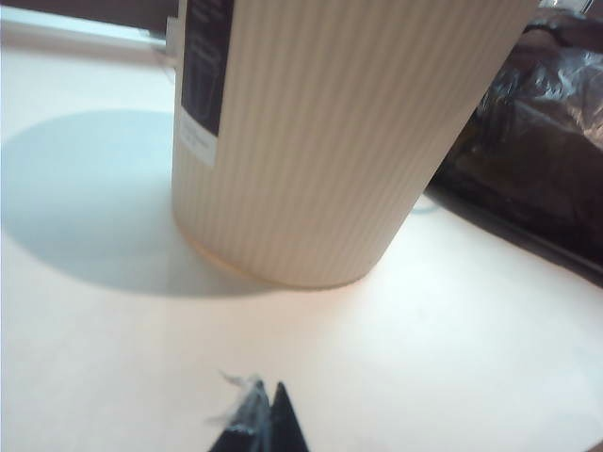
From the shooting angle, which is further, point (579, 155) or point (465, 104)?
point (579, 155)

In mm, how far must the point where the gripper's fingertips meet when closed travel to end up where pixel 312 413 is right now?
159

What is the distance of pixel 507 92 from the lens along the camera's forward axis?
1.559ft

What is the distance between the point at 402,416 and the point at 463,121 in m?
0.187

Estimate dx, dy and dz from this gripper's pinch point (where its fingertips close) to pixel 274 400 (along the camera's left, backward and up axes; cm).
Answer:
(1.0, -14.4, -5.9)

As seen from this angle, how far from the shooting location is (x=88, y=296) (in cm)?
25.8

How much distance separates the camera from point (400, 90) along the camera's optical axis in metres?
0.224

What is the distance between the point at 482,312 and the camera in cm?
36.2

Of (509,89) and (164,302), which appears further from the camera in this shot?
(509,89)

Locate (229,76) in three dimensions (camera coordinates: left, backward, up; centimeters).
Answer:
(4.4, -23.8, 8.4)

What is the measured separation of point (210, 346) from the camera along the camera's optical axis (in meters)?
0.255

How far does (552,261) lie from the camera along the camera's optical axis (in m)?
0.474

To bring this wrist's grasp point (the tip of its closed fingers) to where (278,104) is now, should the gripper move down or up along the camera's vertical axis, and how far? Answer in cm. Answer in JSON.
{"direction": "up", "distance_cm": 10.5}

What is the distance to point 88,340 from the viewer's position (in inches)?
9.25

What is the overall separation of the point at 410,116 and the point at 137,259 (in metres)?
0.201

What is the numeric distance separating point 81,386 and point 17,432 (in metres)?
0.032

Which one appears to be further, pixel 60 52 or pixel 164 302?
pixel 60 52

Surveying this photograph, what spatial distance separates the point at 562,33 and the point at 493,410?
0.546 m

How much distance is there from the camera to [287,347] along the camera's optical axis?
0.889 ft

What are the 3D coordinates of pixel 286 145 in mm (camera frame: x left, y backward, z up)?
(13, -244, 47)

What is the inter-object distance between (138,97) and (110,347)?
0.355 m

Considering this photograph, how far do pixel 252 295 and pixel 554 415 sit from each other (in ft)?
0.724

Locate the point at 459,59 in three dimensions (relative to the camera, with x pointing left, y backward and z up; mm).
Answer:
(-78, -223, 87)

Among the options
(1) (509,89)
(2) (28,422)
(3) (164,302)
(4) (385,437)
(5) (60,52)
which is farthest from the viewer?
(5) (60,52)

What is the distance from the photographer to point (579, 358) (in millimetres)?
349

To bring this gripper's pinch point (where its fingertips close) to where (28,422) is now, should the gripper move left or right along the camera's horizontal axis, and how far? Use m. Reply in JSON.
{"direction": "left", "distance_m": 0.118}

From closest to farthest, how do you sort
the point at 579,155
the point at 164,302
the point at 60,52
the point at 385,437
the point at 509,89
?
the point at 385,437 < the point at 164,302 < the point at 579,155 < the point at 509,89 < the point at 60,52
